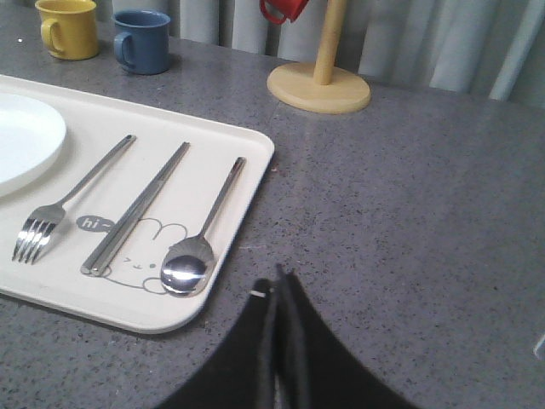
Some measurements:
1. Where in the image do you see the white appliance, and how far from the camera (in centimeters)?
not in frame
2. Locate a fork and estimate the distance from the camera (centimeters).
(50, 213), 32.6 centimetres
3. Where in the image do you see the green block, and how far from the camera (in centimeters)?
no green block in this image
4. Looking at this photo, what's the depth of the spot at pixel (76, 377)? Use centimeters. Digits only.
24.5
